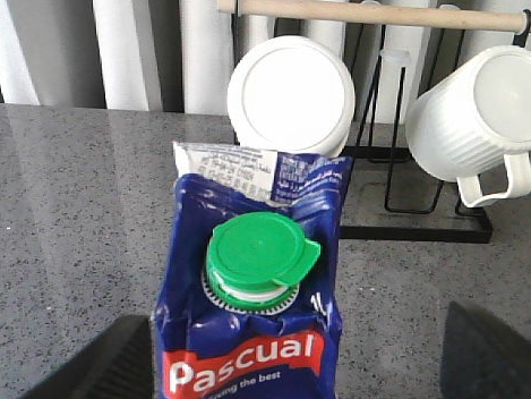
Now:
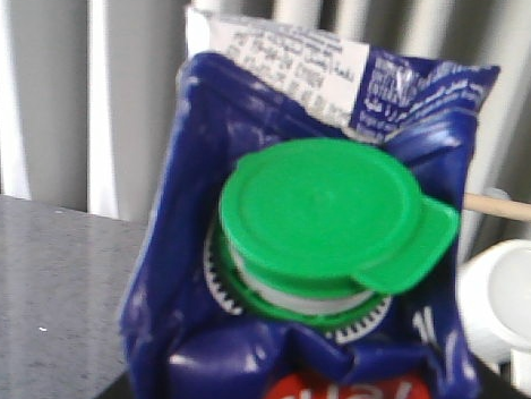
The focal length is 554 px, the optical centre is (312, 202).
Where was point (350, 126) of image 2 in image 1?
moved
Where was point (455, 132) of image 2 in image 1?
moved
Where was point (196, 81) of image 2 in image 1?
moved
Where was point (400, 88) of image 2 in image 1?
moved
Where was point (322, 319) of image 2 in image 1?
moved
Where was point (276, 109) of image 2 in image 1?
moved
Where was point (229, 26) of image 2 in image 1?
moved
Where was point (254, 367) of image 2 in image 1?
moved
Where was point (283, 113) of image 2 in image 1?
moved
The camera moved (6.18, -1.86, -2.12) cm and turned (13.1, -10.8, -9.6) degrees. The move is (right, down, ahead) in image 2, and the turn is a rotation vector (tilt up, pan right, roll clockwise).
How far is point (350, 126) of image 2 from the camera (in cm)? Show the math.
In image 1: it moved, so can't triangulate
Depth by eye ~ 8.9 cm
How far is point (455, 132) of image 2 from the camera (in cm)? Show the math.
In image 1: it moved, so can't triangulate
Depth by eye ~ 8.1 cm
